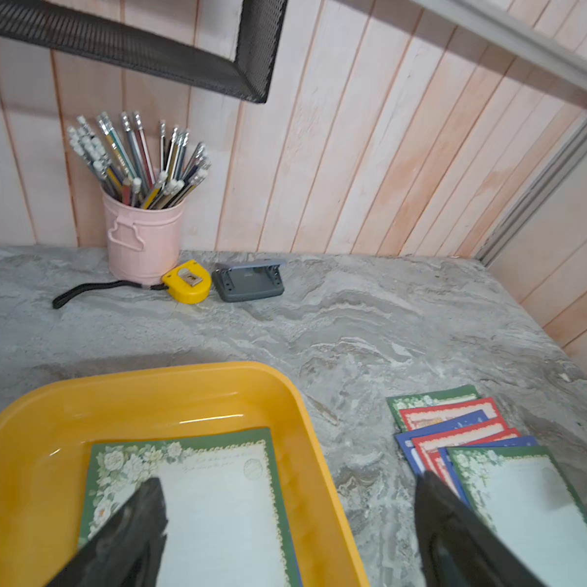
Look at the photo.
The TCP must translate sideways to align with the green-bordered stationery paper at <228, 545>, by 5.2 centimetres to the left.
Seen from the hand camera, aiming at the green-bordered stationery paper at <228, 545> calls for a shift down.
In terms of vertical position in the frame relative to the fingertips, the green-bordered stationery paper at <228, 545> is further down.
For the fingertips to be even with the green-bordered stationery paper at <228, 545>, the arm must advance 9.9 centimetres.
